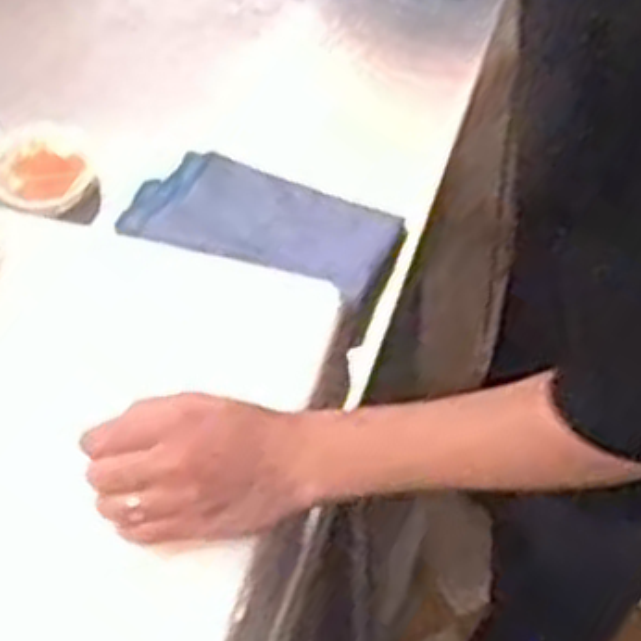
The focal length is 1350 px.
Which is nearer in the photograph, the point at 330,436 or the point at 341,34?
the point at 330,436

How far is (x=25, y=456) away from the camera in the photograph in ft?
2.729

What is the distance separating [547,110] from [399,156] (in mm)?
117

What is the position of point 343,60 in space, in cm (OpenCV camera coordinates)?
(1.8, -20.6, 106.4)

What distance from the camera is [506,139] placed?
1.035 meters

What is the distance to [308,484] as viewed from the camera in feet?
2.390

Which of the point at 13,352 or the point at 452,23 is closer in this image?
the point at 13,352

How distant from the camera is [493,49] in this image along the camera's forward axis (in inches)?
38.40

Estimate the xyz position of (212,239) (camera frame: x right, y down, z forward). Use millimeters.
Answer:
(-73, -54, 904)

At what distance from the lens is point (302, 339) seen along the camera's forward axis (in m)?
0.849

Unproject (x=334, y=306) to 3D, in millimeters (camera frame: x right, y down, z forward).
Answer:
(9, -9, 859)

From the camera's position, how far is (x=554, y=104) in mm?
997

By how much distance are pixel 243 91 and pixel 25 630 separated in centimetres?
46.9

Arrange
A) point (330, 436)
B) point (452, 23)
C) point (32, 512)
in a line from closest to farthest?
1. point (330, 436)
2. point (32, 512)
3. point (452, 23)

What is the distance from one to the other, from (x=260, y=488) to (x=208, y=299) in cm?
18.2

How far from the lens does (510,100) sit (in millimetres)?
1005

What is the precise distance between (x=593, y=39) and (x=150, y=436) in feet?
1.410

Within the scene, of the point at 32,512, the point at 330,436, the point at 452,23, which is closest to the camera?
the point at 330,436

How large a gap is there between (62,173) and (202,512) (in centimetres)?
34.0

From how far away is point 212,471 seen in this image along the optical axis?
72.5 cm

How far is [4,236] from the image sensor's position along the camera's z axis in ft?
2.851

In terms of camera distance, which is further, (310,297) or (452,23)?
(452,23)

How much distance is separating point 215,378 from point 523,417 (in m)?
0.226
